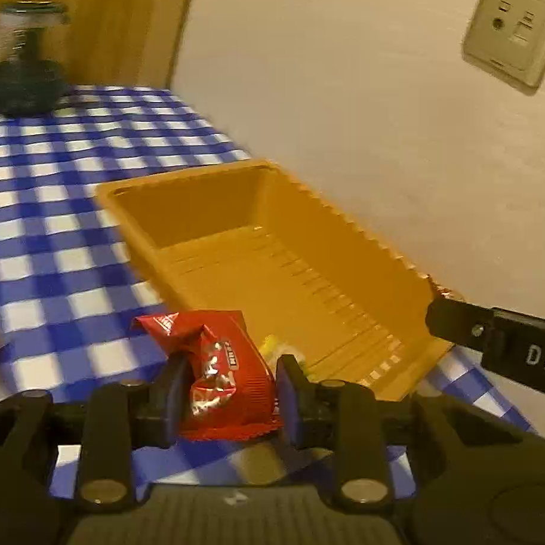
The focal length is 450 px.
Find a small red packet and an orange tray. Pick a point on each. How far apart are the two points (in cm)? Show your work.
Small red packet: at (234, 388), depth ≈ 13.0 cm
Orange tray: at (240, 237), depth ≈ 45.5 cm
Offset in the image plane ≈ 5.9 cm
Depth offset = 45.5 − 13.0 = 32.5 cm
Straight-line distance = √(offset in the image plane² + depth offset²) = √(5.9² + 32.5²) = 33.0 cm
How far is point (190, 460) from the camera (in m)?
0.249
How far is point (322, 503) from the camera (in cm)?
5.8
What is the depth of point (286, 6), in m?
0.520
